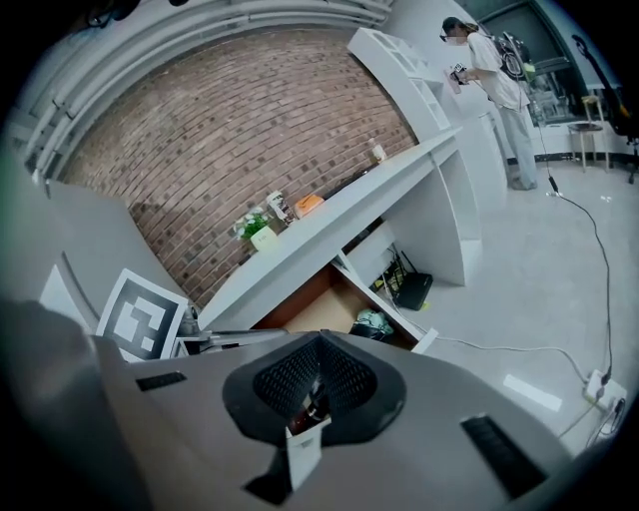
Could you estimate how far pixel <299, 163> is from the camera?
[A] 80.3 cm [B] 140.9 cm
A
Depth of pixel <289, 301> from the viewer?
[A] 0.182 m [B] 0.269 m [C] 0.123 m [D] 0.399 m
D
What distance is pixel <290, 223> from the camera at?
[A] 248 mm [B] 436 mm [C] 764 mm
C
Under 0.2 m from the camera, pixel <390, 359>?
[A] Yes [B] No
A
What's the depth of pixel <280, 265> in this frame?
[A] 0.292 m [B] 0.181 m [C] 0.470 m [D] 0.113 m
A
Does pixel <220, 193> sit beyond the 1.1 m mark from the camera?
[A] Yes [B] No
B
